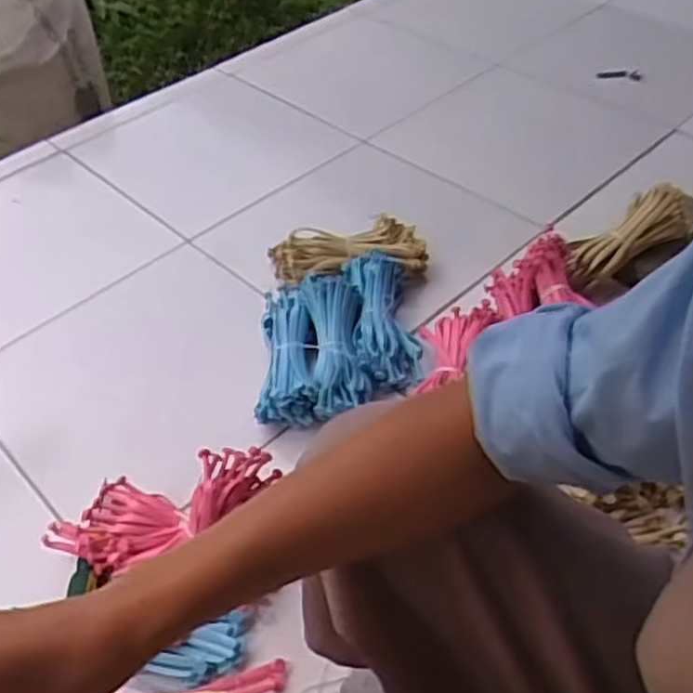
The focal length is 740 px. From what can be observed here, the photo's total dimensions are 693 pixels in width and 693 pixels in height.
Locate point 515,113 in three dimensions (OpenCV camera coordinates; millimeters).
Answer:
(310, -428, 1360)

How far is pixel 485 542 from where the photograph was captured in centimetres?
39.6

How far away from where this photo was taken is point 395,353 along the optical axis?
90.2 cm

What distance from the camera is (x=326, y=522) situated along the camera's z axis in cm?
35.1

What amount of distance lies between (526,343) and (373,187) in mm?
1020

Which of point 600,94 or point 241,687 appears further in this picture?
point 600,94

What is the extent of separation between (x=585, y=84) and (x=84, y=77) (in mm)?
1027

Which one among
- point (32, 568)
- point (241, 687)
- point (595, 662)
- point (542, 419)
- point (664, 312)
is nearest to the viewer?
point (664, 312)

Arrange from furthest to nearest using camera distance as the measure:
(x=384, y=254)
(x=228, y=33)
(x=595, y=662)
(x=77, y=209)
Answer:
1. (x=228, y=33)
2. (x=77, y=209)
3. (x=384, y=254)
4. (x=595, y=662)

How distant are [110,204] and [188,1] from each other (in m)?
1.08

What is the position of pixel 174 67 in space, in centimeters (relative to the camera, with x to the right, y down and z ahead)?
(-46.4, -75.2, 198.5)

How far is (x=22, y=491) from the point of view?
0.84 m

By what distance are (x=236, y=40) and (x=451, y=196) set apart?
3.535 ft

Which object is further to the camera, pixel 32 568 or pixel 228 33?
pixel 228 33

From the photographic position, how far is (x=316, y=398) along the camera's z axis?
0.85 meters

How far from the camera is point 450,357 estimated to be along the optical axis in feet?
2.96

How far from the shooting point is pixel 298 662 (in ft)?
2.29

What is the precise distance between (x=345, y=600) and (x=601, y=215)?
0.92 m

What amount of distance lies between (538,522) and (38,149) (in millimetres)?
1190

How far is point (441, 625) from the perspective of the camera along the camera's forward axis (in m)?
0.41

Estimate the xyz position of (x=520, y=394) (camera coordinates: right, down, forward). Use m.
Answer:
(0.079, 0.022, 0.335)

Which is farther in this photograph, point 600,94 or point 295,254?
point 600,94

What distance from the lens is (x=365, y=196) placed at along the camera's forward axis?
52.90 inches
